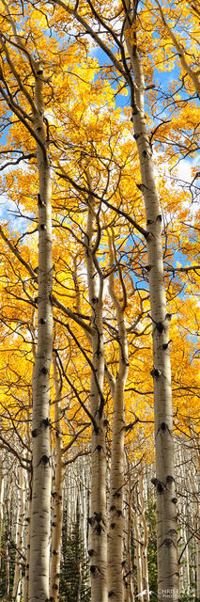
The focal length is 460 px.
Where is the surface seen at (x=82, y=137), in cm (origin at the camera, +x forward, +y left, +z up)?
(620, 24, 221)

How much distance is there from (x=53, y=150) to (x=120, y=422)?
403 cm

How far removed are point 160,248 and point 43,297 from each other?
3.19ft

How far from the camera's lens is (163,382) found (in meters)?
2.98

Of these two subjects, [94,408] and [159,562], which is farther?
[94,408]

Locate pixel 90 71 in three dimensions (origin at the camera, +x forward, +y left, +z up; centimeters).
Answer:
(734, 15, 369)

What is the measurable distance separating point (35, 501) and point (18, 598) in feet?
38.9

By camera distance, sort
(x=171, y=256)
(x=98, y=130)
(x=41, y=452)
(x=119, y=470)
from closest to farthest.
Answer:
(x=41, y=452) → (x=119, y=470) → (x=98, y=130) → (x=171, y=256)

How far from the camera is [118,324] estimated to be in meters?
6.05

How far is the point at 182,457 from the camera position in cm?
2614

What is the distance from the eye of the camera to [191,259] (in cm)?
704

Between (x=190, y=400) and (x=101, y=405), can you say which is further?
(x=190, y=400)

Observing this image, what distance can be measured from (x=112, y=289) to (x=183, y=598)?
497 inches

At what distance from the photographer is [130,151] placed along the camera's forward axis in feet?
24.6

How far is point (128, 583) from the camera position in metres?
8.63

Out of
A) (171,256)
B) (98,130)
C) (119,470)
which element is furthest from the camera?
(171,256)

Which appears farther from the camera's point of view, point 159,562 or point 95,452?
point 95,452

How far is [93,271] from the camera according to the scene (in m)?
5.73

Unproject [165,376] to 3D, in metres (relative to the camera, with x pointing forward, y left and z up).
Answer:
(3.01, -0.43, -0.50)

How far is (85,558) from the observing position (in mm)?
18906

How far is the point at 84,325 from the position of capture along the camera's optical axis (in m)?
4.80

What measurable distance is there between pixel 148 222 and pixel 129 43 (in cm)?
209

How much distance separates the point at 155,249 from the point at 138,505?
11091 mm
